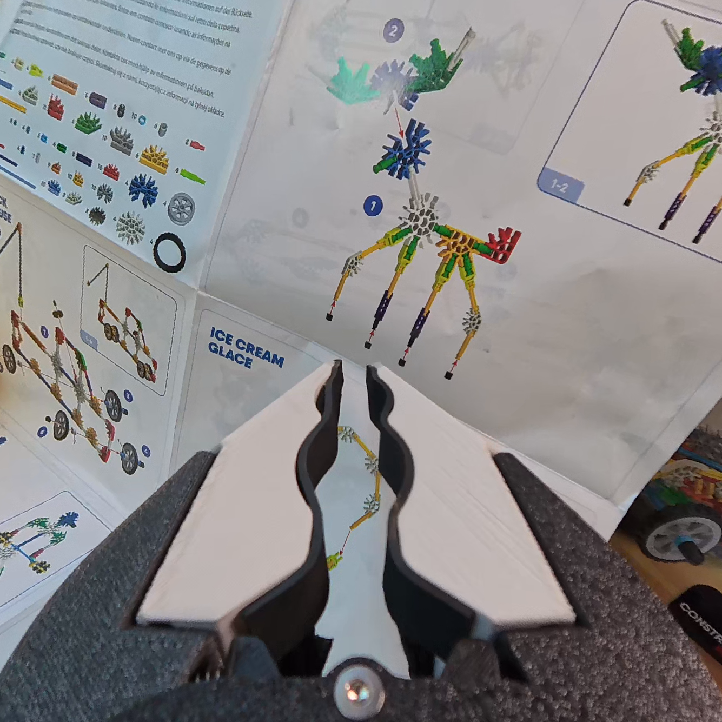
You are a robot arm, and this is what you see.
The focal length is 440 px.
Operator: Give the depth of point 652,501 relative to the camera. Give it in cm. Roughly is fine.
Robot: 23 centimeters
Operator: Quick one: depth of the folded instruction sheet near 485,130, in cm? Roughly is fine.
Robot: 15 centimeters
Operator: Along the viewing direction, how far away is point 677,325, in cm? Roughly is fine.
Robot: 14 centimeters
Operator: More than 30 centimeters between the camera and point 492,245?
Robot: no
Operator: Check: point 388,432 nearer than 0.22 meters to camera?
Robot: yes
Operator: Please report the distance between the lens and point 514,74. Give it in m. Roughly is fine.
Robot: 0.15 meters
